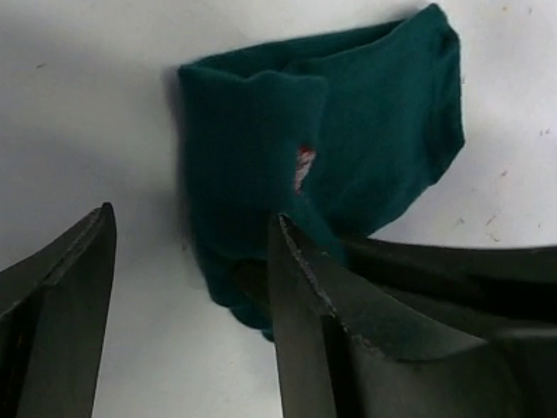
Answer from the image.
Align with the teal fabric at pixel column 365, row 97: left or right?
right

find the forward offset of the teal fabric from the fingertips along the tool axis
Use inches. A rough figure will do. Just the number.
3

